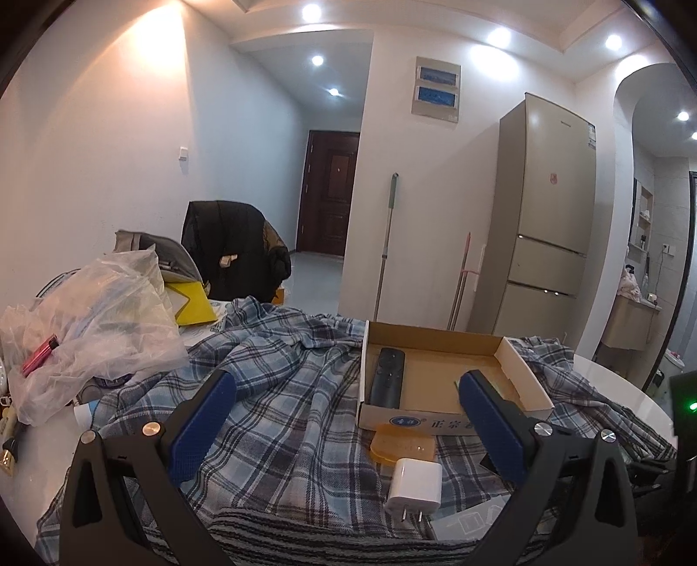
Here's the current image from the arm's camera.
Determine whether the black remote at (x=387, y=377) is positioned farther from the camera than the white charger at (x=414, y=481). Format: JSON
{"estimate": true}
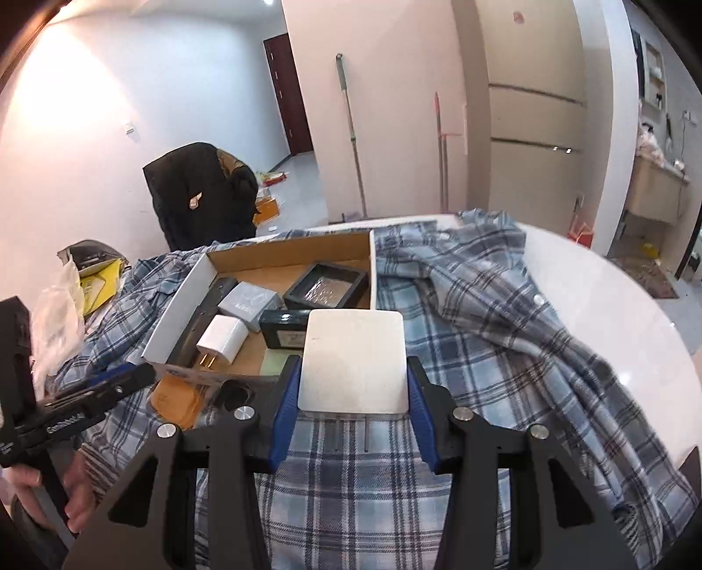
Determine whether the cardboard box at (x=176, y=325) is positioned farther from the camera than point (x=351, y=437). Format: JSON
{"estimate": true}
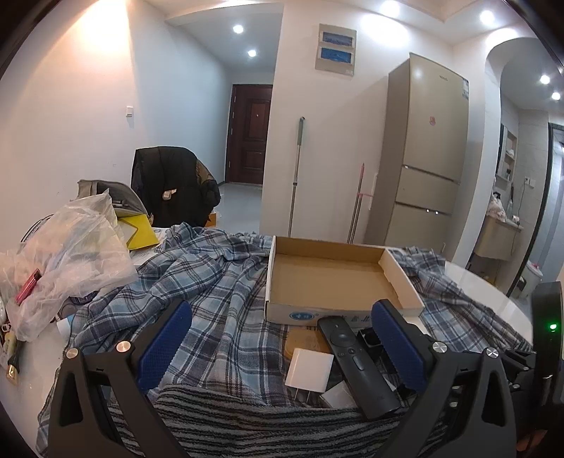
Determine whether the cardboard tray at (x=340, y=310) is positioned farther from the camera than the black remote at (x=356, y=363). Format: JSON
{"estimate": true}
